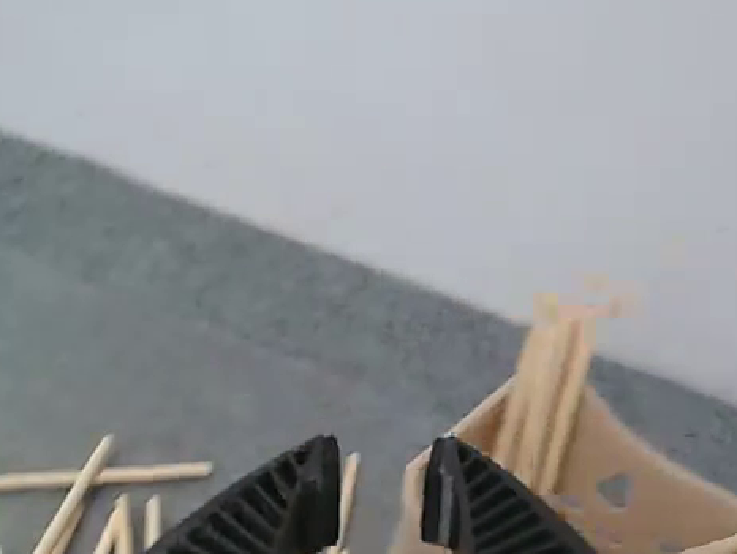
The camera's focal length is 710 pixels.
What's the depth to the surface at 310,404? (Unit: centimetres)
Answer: 37.3 centimetres
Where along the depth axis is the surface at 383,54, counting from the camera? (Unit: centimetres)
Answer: 40.5 centimetres
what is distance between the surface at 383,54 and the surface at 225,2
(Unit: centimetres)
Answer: 9.7 centimetres
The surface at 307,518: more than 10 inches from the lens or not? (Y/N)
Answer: N
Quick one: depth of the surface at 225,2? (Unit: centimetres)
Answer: 42.1 centimetres
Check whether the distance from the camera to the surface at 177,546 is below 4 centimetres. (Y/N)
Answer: N
